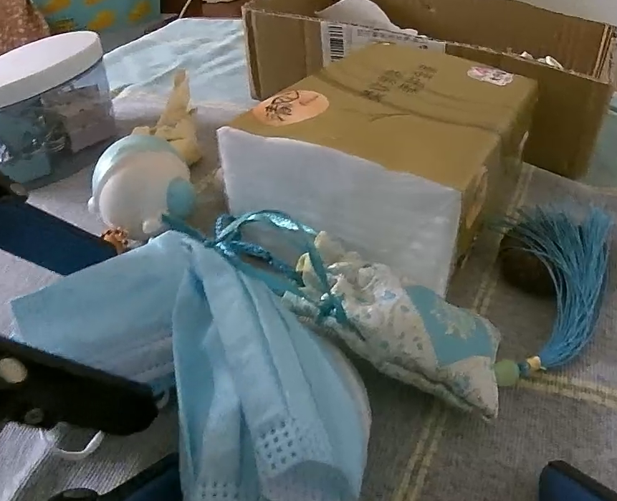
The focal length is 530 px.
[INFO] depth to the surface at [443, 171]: 7in
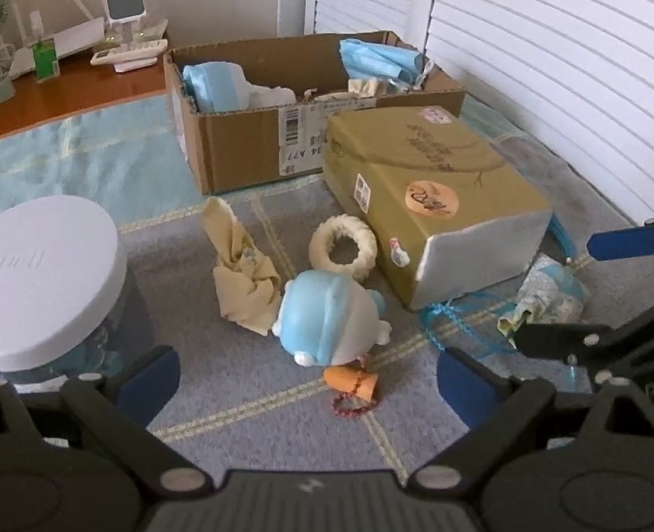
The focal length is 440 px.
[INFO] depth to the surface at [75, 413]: 3in
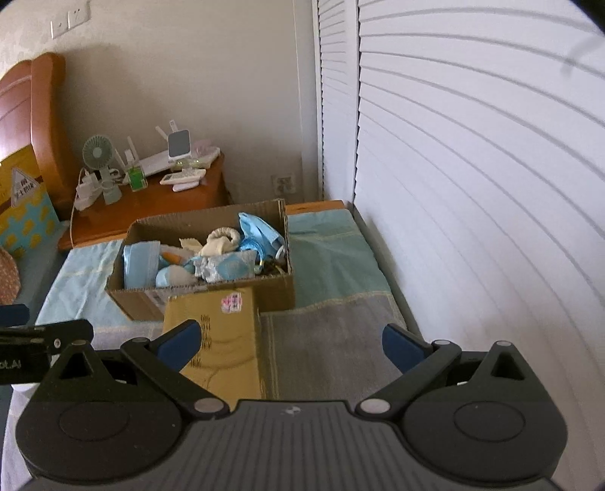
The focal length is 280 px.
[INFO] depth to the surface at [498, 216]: 6in
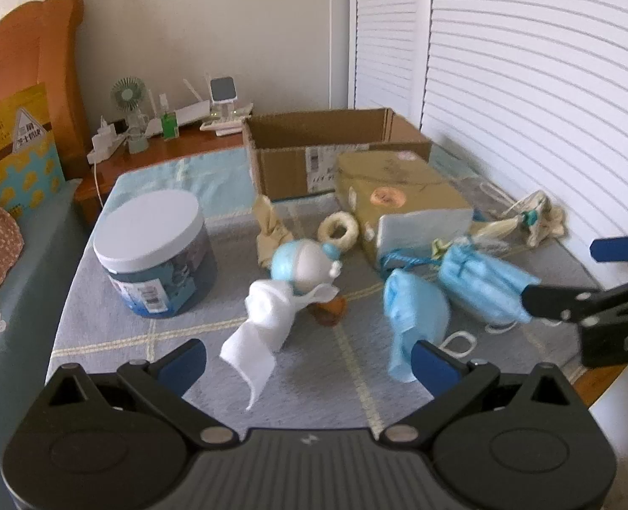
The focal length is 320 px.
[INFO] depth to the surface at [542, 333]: 8in
